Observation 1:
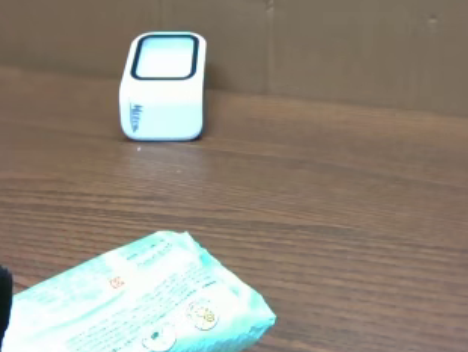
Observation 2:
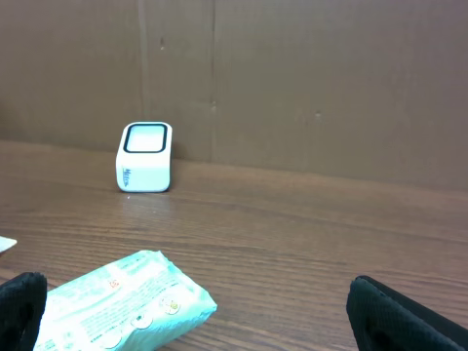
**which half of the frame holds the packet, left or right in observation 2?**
left

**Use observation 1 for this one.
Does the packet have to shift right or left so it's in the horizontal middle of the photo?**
right

